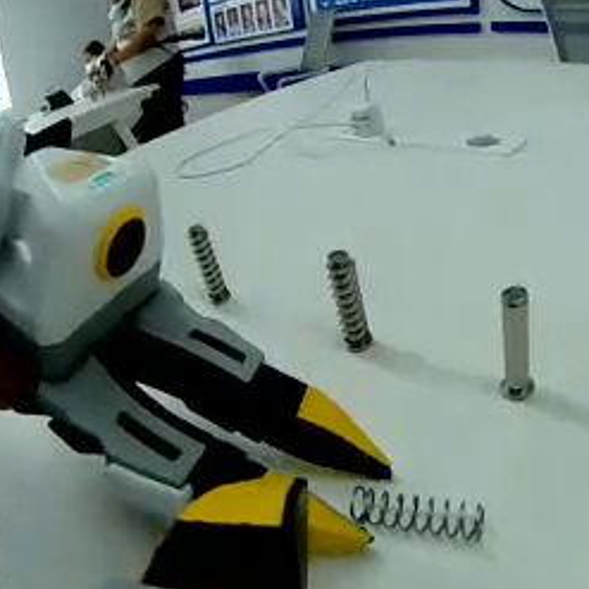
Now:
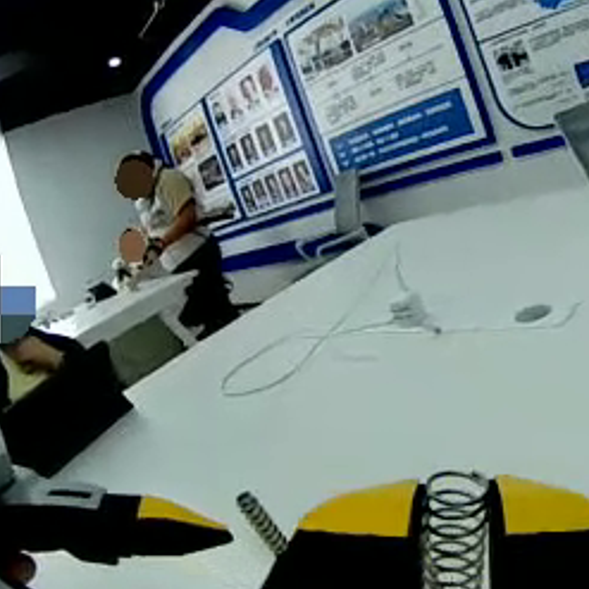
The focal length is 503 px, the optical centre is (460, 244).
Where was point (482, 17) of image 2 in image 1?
out of view
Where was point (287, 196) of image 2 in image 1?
[259, 28]
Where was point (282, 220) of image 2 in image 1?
[249, 50]
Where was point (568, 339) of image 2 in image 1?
[511, 175]
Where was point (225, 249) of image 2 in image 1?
[188, 70]
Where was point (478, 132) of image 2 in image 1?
[463, 0]
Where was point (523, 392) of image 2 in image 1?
[464, 195]
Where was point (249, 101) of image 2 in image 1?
out of view
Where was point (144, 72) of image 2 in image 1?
out of view
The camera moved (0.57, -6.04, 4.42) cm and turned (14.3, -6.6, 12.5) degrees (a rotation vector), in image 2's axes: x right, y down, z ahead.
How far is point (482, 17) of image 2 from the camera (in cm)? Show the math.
In image 1: out of view, so can't triangulate
Estimated depth ≈ 221.2 cm
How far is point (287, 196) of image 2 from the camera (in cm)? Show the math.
In image 1: (259, 28)
Lens distortion: too large to triangulate
Estimated depth ≈ 345.1 cm
